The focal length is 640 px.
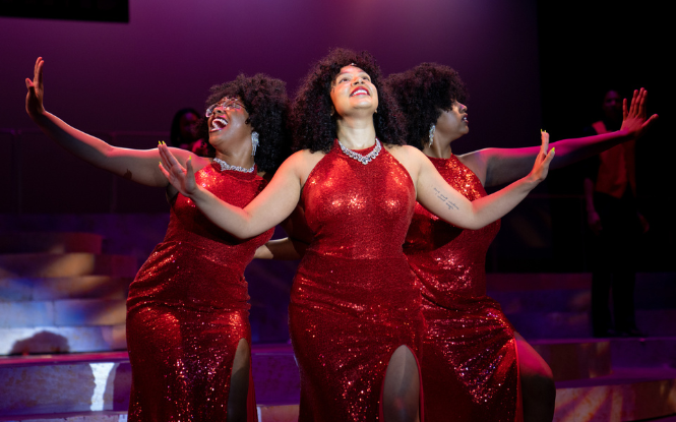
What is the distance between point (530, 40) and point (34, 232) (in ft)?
21.1

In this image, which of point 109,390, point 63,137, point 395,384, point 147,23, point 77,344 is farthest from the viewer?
point 147,23

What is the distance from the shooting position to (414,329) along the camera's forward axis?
7.69ft

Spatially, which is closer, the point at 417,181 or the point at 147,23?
the point at 417,181

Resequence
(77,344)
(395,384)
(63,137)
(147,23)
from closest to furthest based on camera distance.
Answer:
(395,384), (63,137), (77,344), (147,23)

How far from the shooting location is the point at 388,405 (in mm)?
2201

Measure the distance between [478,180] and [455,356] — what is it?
0.85 meters

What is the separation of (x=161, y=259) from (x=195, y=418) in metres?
0.67

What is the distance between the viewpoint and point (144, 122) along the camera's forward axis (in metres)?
7.74

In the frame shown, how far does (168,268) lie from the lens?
265 centimetres

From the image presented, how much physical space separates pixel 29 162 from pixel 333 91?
17.5 feet

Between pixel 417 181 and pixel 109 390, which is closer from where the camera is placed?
pixel 417 181

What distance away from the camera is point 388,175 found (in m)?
2.43

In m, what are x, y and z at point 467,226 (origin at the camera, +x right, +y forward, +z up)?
(0.52, 2.59, -0.06)

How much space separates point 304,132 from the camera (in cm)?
264

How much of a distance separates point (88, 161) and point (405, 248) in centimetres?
148

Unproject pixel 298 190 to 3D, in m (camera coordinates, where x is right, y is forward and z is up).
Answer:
(-0.15, 2.47, 0.08)

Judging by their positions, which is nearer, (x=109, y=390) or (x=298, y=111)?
(x=298, y=111)

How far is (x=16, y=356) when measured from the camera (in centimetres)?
450

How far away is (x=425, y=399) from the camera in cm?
282

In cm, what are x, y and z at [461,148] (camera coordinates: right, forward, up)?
(153, 799, 77)

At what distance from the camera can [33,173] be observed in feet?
22.6

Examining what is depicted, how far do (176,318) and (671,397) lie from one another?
3313 millimetres
